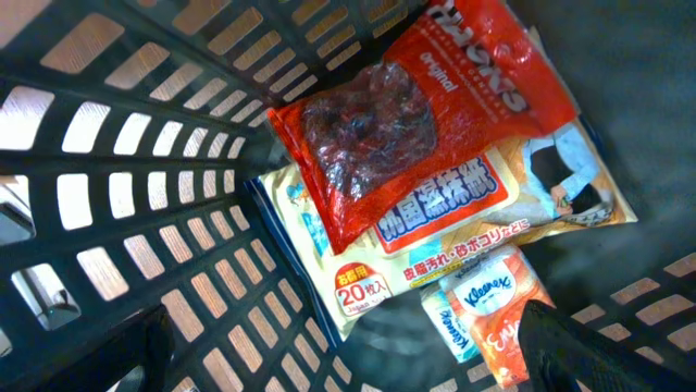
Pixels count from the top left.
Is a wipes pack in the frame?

yes

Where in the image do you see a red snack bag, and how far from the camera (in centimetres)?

(419, 120), 20.2 cm

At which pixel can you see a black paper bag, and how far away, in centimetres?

not in view

